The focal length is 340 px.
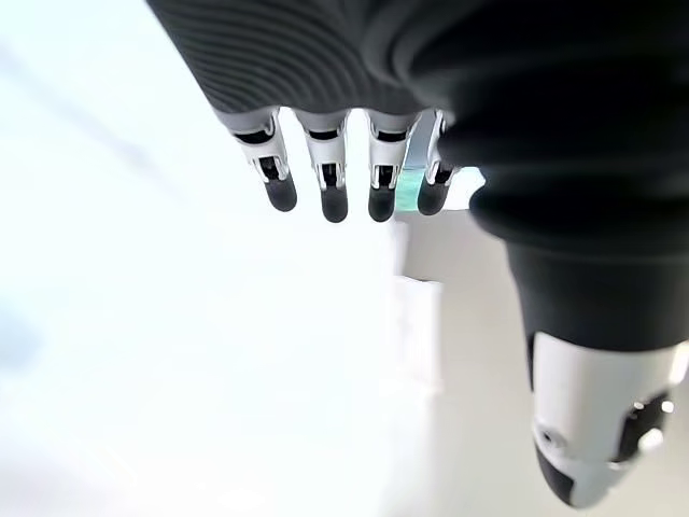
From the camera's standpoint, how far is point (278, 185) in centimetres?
15.8

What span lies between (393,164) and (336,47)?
91 millimetres

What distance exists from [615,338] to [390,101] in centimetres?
6.5

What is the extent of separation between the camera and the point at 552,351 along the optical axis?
69mm

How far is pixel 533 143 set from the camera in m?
0.051

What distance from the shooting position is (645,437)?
0.231 ft

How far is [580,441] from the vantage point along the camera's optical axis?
7.5 cm

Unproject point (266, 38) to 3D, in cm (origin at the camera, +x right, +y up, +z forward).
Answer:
(-1.6, 4.5, 6.3)

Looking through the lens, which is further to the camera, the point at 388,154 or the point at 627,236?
the point at 388,154

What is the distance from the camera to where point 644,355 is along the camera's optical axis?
2.39 inches

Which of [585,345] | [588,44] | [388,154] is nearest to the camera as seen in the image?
[588,44]

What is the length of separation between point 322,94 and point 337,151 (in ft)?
0.228

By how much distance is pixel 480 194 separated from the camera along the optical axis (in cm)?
6.4

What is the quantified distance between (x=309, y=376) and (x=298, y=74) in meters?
0.465

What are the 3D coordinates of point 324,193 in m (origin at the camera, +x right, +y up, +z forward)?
(-0.014, 0.043, 0.171)

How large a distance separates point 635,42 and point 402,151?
10.6 centimetres

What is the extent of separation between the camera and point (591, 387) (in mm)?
67

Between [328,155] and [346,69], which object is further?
[328,155]

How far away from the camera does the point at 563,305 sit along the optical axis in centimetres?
6.3

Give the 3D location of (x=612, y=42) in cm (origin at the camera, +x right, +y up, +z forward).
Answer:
(3.2, 2.9, 4.1)

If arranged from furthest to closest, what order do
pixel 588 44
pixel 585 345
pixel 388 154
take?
pixel 388 154, pixel 585 345, pixel 588 44

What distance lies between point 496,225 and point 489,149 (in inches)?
0.55
